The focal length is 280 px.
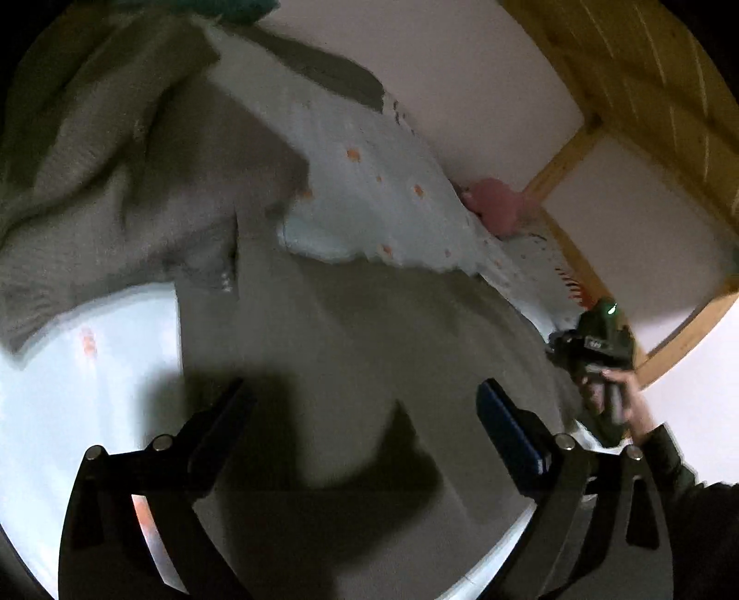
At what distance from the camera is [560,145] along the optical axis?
0.986 meters

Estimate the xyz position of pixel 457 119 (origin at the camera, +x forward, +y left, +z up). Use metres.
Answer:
(0.849, -0.352, 0.709)

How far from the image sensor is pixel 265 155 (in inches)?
8.66

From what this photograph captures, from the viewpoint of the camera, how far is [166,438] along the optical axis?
6.5 centimetres

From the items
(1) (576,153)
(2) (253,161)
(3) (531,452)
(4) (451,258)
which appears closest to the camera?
(3) (531,452)

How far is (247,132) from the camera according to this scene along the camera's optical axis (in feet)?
0.699

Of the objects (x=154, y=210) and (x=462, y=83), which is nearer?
(x=154, y=210)

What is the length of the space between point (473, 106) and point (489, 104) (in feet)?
0.255

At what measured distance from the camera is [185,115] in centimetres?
16.9

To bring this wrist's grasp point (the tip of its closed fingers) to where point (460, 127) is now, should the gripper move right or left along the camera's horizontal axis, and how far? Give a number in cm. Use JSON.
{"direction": "right", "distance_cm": 37.4}

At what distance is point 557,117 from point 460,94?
0.561 meters

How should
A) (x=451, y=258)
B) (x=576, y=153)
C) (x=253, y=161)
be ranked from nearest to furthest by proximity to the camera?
(x=253, y=161)
(x=451, y=258)
(x=576, y=153)

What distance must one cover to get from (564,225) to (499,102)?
0.646m

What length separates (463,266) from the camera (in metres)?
0.497

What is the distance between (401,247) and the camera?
0.390 m

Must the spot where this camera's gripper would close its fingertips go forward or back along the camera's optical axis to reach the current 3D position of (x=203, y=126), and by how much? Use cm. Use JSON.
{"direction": "forward", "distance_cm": 4.9}

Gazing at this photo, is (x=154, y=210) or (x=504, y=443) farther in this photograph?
(x=154, y=210)

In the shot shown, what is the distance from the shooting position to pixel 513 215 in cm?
85.7

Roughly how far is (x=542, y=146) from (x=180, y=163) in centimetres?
145.6

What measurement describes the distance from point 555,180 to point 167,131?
152.5cm

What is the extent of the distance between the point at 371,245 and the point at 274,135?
182mm

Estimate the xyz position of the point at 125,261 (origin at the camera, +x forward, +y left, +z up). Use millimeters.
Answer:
(129, 151, 29)

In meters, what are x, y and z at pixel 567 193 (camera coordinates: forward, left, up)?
(1.026, -0.998, 0.556)

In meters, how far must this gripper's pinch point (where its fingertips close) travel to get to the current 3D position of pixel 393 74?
0.965

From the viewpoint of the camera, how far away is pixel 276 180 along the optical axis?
0.743 ft

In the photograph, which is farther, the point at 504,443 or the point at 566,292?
the point at 566,292

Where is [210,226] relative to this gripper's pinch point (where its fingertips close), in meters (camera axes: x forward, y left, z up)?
(0.044, 0.110, 0.093)
